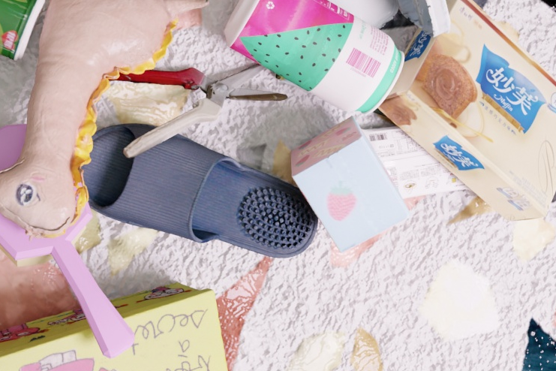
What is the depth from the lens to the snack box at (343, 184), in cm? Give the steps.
Opposite edges: (318, 135), (377, 235)
Physical size across the view: about 11.6 cm
Apparent size = sqrt((377 - 318)^2 + (235 - 135)^2) = 116 px
Focal length: about 690 px
Distance = focal length * physical size / apparent size = 690 * 11.6 / 116 = 69.0 cm
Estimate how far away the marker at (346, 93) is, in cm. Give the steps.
Opposite edges: (305, 89), (393, 85)
Physical size across the view: about 9.4 cm
Apparent size = sqrt((393 - 305)^2 + (89 - 85)^2) = 88 px
Distance = focal length * physical size / apparent size = 690 * 9.4 / 88 = 73.7 cm
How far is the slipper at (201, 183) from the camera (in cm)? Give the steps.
Opposite edges: (90, 160), (316, 229)
Physical size across the view: about 23.0 cm
Apparent size = sqrt((316 - 90)^2 + (229 - 160)^2) = 236 px
Distance = focal length * physical size / apparent size = 690 * 23.0 / 236 = 67.2 cm
